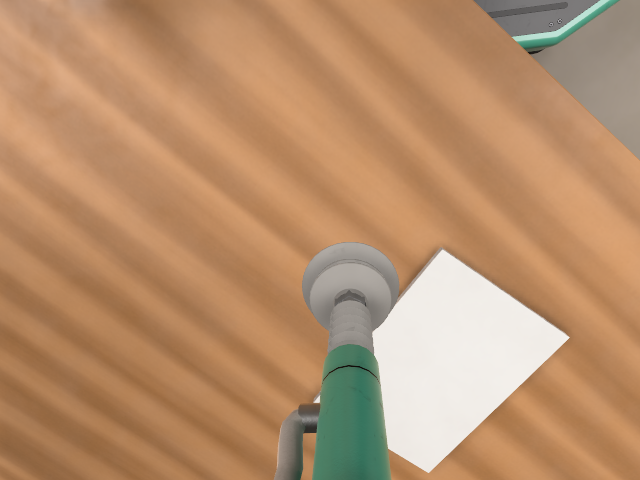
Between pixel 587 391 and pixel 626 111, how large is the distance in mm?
903

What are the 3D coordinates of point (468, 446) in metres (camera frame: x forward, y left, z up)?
(0.461, -0.168, -0.234)

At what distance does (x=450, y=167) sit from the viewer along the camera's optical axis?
36.8 cm

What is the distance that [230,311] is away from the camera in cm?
42.8

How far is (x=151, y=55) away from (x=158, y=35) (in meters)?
0.018

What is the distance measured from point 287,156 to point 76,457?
459mm

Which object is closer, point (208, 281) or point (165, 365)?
point (208, 281)

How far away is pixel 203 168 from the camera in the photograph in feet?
1.256

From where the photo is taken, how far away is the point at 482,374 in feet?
1.384

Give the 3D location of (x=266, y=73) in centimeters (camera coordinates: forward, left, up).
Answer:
(35.4, 4.6, 14.5)

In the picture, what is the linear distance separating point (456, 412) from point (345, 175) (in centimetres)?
28.1

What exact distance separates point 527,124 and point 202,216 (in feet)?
1.009

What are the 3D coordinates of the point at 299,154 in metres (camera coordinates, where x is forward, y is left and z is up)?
(0.373, 0.019, 0.078)

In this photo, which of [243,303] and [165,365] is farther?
[165,365]

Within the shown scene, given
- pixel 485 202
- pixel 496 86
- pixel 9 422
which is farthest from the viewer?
pixel 9 422

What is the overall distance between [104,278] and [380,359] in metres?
0.300

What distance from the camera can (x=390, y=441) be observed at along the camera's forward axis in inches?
17.95

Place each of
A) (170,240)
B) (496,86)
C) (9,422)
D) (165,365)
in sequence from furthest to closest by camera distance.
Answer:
(9,422)
(165,365)
(170,240)
(496,86)

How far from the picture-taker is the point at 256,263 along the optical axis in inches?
16.10

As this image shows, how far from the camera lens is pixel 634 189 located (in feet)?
1.191

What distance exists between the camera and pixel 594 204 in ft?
1.212

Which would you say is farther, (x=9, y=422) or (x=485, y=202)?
(x=9, y=422)

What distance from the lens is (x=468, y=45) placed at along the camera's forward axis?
0.337 metres
